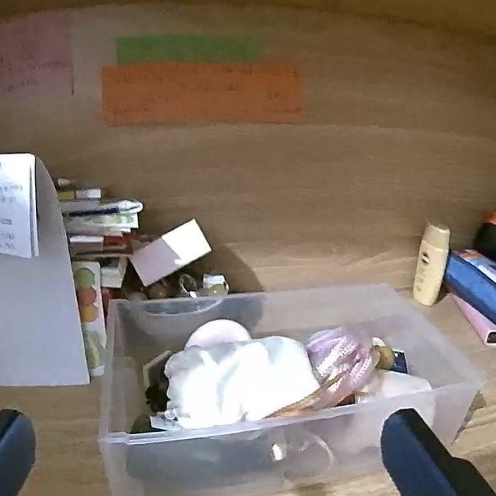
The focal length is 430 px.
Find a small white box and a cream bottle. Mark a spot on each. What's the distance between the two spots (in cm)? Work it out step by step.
Small white box: pixel (174, 252), depth ≈ 40.0 cm
Cream bottle: pixel (432, 274), depth ≈ 48.1 cm
Difference in the image plane ≈ 30.5 cm
Depth difference = 48.1 − 40.0 = 8.1 cm
Straight-line distance = √(difference in the image plane² + depth difference²) = √(30.5² + 8.1²) = 31.6 cm
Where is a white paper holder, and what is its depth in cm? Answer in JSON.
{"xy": [12, 302], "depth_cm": 33.9}
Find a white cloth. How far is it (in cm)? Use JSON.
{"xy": [245, 379], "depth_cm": 24.8}
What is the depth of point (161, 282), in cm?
41.2
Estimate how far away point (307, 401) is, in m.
0.227
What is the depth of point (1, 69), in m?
0.362
